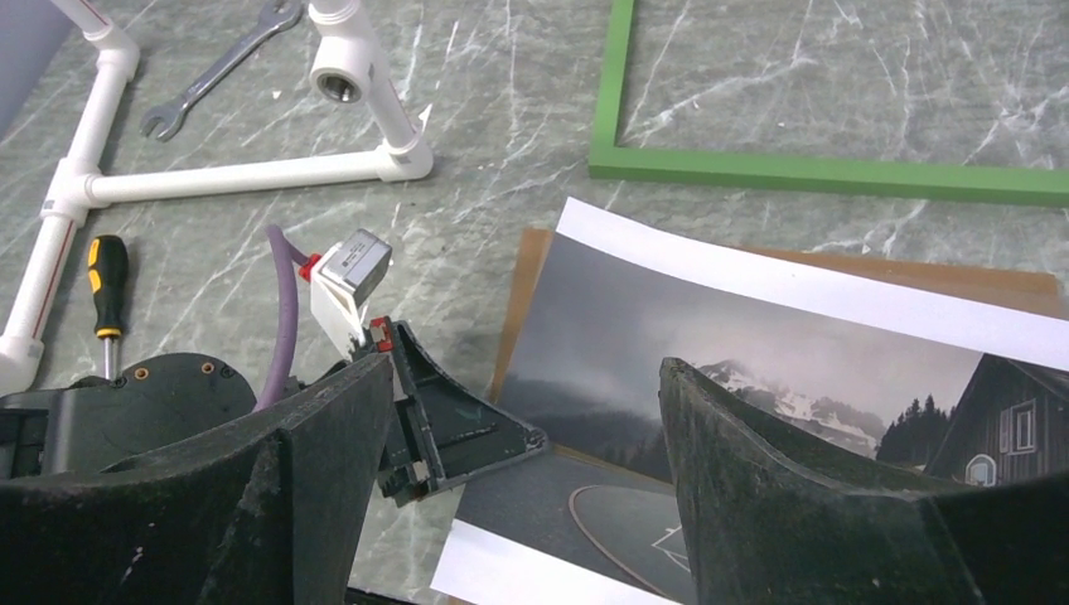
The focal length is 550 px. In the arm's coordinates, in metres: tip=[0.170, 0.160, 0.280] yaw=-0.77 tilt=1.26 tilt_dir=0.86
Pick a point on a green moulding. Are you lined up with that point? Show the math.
Green moulding: pixel (748, 170)
Going straight down, the gripper lands at: (603, 464)
Error right in the image ~ 0.129 m
Error up in the image ~ 0.230 m
Image right, in the arm's axes = (cos(yaw), sin(yaw)) = (cos(-0.77), sin(-0.77)) = (0.718, -0.696)
Image up, in the arm's axes = (-sin(yaw), cos(yaw)) = (0.696, 0.718)
Move = error right * image right + error up * image up = 0.129 * (0.718, -0.696) + 0.230 * (0.696, 0.718) = (0.253, 0.075) m
Goal = tip + move = (0.170, 0.160) + (0.253, 0.075) = (0.423, 0.235) m
Length of the move = sqrt(0.253**2 + 0.075**2) = 0.264 m
Lined up (within 0.02 m)? 0.264 >= 0.02, so no
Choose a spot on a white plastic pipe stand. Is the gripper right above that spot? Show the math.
White plastic pipe stand: pixel (351, 69)
Going straight down, the gripper lands at: (603, 464)
Error right in the image ~ -0.139 m
Error up in the image ~ 0.228 m
Image right, in the arm's axes = (cos(yaw), sin(yaw)) = (cos(-0.77), sin(-0.77)) = (0.718, -0.696)
Image up, in the arm's axes = (-sin(yaw), cos(yaw)) = (0.696, 0.718)
Move = error right * image right + error up * image up = -0.139 * (0.718, -0.696) + 0.228 * (0.696, 0.718) = (0.059, 0.260) m
Goal = tip + move = (0.170, 0.160) + (0.059, 0.260) = (0.229, 0.420) m
Length of the move = sqrt(0.059**2 + 0.260**2) = 0.267 m
Lined up (within 0.02 m)? 0.267 >= 0.02, so no
